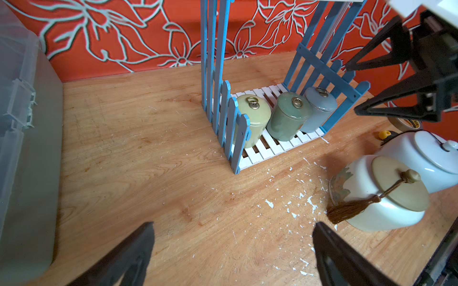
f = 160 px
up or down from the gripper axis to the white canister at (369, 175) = down
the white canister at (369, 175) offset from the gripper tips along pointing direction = 171mm
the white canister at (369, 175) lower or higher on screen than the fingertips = higher
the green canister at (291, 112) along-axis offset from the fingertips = 266mm
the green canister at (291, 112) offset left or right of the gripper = 128mm right
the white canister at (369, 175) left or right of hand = right
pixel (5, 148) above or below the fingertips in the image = above
